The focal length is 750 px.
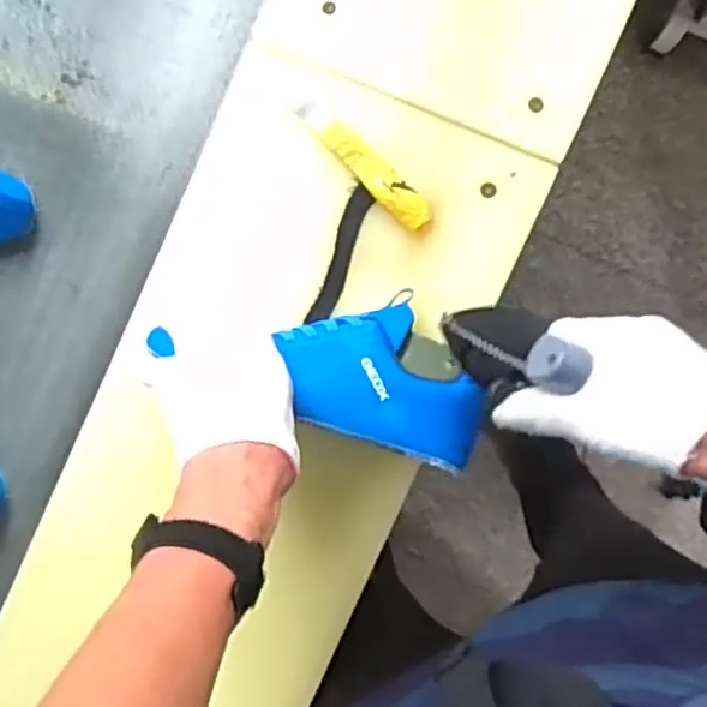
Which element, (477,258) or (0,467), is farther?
(0,467)

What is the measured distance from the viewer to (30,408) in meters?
0.683

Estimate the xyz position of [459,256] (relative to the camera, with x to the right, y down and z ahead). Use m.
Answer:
(0.082, -0.077, 0.588)

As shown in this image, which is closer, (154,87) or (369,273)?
(369,273)

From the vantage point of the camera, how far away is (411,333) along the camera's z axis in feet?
1.850

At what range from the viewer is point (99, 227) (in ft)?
2.160

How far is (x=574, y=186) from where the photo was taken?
1.299 meters

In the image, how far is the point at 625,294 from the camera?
4.293ft

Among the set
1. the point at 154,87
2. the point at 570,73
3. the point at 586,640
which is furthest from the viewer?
the point at 154,87

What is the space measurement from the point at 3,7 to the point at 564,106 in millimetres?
514

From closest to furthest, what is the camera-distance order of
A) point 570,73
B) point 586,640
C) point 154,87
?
point 586,640, point 570,73, point 154,87

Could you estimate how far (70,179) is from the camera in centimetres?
65.9

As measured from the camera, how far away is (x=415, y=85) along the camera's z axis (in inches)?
23.13

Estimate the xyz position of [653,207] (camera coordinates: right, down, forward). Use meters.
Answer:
(0.514, -0.254, 1.303)

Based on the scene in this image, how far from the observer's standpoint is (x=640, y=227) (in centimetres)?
130.7

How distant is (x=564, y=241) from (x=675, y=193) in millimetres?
203

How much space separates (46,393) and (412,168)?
1.278 ft

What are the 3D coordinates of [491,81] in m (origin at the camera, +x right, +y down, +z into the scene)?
(0.110, -0.218, 0.589)

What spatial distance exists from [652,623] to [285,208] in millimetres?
379

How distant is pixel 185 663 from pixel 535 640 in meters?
0.235

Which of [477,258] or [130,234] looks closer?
[477,258]

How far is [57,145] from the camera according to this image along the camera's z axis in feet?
2.171

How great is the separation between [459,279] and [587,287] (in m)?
0.791
